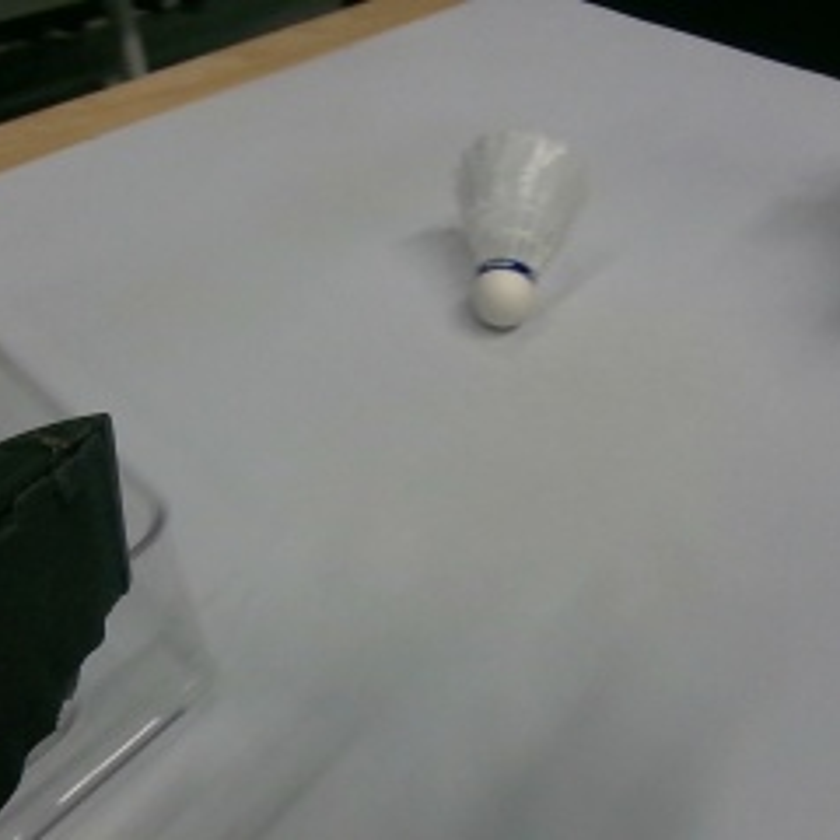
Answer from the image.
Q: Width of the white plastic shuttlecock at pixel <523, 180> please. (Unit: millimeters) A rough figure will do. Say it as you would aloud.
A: Forty-six millimetres.
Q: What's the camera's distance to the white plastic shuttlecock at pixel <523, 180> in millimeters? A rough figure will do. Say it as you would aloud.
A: Three hundred twenty-four millimetres.
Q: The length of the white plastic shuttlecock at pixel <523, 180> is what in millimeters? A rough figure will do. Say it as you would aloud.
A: Eighty-three millimetres.
